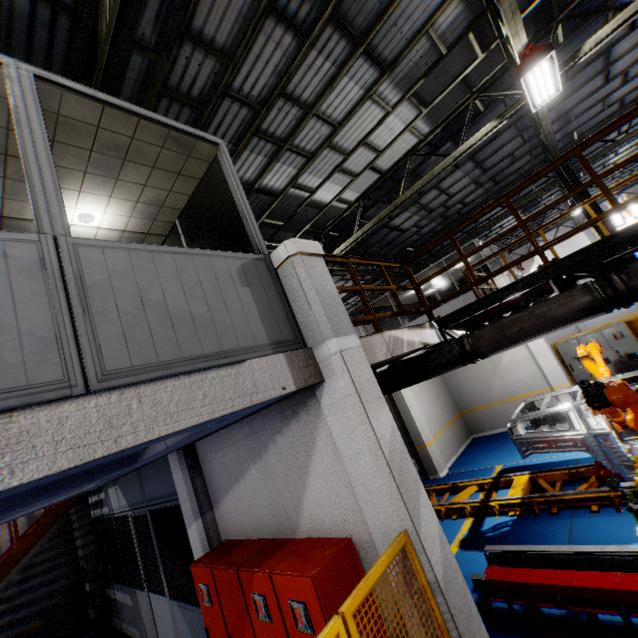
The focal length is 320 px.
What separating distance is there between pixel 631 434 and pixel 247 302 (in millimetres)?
8274

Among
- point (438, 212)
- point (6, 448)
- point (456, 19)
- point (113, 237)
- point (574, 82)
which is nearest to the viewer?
point (6, 448)

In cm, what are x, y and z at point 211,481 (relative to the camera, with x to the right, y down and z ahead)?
(-178, 271, 530)

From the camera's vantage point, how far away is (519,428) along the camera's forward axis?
20.9 feet

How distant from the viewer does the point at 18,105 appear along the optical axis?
2553 millimetres

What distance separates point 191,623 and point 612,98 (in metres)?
18.7

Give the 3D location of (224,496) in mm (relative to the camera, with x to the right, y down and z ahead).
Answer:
(-1494, 2822, 5059)

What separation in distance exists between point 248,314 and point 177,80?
15.2 ft

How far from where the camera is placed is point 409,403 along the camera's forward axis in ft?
35.4

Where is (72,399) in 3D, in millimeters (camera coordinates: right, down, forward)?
(-1485, 483, 1920)

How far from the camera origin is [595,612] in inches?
152

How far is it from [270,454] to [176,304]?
2.49 metres

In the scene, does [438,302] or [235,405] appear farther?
[438,302]

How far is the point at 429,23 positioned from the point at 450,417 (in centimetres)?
1172

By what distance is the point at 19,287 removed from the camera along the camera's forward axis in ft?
6.64

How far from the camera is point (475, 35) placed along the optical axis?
6562 millimetres

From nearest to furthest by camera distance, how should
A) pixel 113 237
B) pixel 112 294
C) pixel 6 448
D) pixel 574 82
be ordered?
pixel 6 448
pixel 112 294
pixel 113 237
pixel 574 82

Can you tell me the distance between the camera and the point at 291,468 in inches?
155

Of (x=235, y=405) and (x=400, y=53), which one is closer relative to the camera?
(x=235, y=405)

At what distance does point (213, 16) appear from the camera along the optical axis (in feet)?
15.1

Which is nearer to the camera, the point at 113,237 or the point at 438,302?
the point at 113,237

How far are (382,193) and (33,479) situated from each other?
1113 centimetres

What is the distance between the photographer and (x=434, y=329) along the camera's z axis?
19.6 feet
